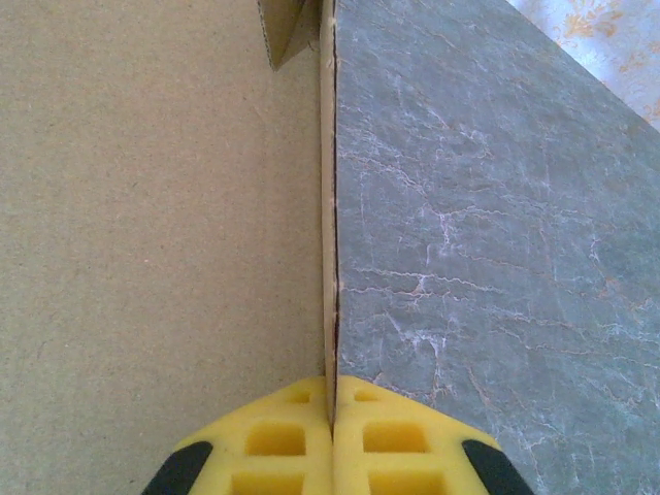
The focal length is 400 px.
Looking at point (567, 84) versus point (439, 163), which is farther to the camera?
point (567, 84)

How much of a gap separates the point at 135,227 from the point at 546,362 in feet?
0.722

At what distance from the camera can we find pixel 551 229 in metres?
0.278

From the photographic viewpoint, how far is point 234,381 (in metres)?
0.145

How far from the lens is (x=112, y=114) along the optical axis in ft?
0.528

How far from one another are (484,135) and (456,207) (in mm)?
77

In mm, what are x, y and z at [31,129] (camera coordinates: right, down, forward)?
(-110, -42, 145)

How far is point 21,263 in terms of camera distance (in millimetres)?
129

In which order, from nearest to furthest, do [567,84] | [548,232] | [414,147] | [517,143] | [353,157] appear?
1. [353,157]
2. [414,147]
3. [548,232]
4. [517,143]
5. [567,84]

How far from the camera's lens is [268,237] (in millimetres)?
172

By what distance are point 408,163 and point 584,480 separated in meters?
0.191

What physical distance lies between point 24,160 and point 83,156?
18 mm

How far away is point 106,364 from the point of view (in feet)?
0.424

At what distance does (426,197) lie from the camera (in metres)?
0.230

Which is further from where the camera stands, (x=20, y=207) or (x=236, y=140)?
(x=236, y=140)

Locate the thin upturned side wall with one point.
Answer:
(328,207)

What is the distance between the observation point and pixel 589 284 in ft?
0.901

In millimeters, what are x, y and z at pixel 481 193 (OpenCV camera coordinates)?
(93, -32, 256)
